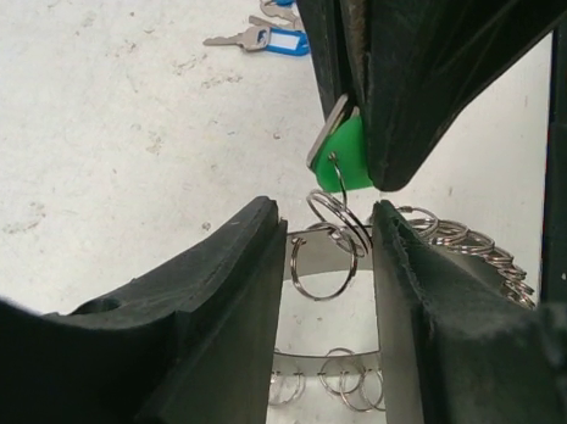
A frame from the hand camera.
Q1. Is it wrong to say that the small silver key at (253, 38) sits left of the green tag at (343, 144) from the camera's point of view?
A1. no

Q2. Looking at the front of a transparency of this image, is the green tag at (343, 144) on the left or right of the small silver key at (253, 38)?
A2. right

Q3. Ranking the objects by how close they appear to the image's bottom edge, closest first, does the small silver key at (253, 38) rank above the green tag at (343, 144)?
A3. no

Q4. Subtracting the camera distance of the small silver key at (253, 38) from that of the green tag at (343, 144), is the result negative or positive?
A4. negative

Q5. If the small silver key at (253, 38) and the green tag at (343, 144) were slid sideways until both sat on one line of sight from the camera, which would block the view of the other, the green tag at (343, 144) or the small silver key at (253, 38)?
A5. the green tag

